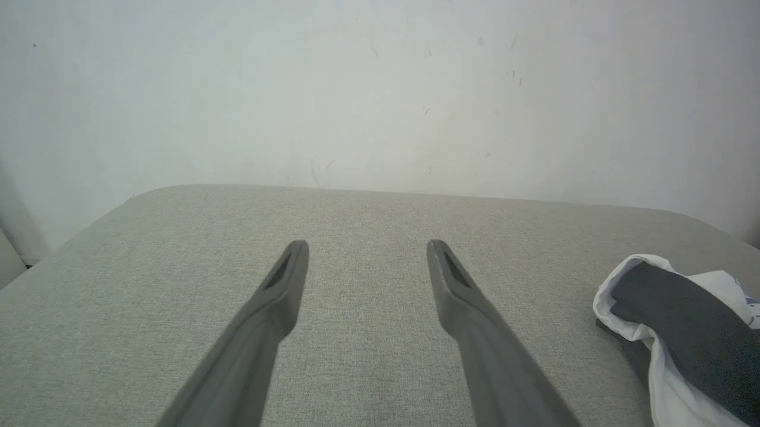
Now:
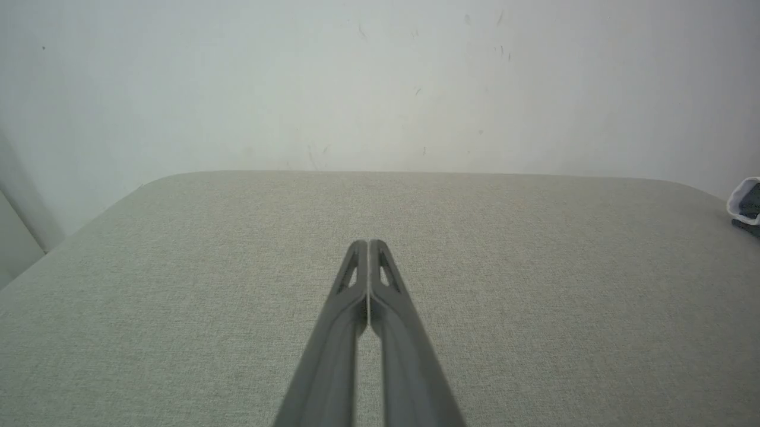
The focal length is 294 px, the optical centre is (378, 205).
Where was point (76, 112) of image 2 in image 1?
[68, 117]
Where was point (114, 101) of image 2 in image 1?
[109, 107]
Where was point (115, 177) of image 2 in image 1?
[104, 186]
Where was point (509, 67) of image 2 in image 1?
[520, 92]
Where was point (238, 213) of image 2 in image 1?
[239, 237]
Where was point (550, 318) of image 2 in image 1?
[586, 374]
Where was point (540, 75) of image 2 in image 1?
[550, 101]
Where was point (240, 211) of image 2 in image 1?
[241, 235]
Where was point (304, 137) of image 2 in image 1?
[308, 153]
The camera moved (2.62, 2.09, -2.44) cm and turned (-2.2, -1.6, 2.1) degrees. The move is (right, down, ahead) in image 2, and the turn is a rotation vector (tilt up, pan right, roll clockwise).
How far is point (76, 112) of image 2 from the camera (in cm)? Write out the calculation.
In image 1: (68, 117)
Lens distortion: too large to triangulate
Estimated depth ~ 62.8 cm
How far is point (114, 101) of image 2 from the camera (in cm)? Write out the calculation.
In image 1: (109, 107)
Lens distortion: too large to triangulate
Estimated depth ~ 61.8 cm
